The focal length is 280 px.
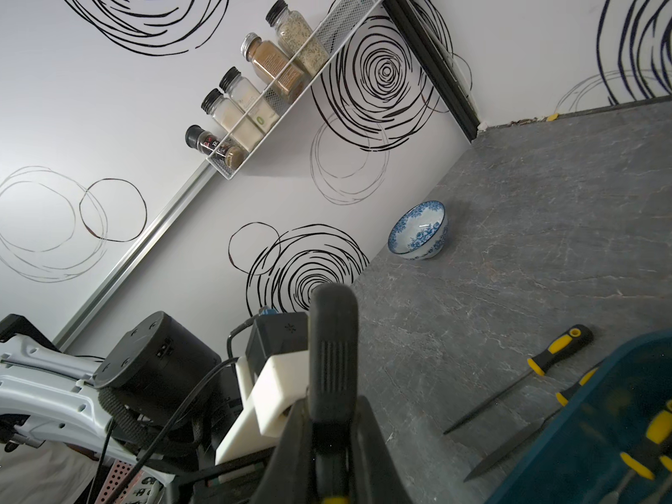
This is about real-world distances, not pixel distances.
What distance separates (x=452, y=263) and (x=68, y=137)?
0.72 metres

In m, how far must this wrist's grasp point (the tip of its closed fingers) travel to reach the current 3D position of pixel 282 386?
0.03

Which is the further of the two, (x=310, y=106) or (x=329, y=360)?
(x=310, y=106)

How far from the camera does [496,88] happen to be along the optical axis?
0.60m

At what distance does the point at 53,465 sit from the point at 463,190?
1.29 meters

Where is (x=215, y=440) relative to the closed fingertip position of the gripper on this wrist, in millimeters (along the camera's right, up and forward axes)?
(-78, -66, 89)

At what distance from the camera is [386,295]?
541 millimetres

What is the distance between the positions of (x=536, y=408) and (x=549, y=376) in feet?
0.10

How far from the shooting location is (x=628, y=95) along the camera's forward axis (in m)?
0.44

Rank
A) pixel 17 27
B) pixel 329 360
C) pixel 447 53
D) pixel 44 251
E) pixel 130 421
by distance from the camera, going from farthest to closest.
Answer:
1. pixel 447 53
2. pixel 44 251
3. pixel 17 27
4. pixel 130 421
5. pixel 329 360

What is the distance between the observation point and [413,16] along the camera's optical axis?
614 mm

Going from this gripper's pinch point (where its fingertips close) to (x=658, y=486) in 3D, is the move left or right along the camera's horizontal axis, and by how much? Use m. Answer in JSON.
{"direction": "right", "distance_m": 0.219}

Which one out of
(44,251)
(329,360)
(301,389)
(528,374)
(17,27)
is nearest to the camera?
(329,360)

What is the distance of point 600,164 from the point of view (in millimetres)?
388

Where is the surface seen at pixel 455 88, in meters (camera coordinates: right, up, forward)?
(0.278, 0.358, 0.666)

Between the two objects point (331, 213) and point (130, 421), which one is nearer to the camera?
point (130, 421)

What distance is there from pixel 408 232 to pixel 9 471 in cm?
116.4

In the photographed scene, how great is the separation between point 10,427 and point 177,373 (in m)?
0.30

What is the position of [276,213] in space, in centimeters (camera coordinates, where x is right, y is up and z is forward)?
(-13.9, 8.3, 64.6)

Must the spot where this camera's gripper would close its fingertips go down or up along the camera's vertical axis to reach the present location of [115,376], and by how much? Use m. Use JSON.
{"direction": "down", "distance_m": 0.021}

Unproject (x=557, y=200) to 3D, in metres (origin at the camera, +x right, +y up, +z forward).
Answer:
(0.311, 0.068, 0.403)

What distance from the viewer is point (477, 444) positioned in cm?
28.8

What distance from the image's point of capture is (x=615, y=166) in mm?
371

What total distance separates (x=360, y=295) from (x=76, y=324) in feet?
1.94

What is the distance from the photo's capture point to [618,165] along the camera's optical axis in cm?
36.9

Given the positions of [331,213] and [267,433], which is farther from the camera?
[331,213]

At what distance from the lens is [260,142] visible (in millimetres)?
507
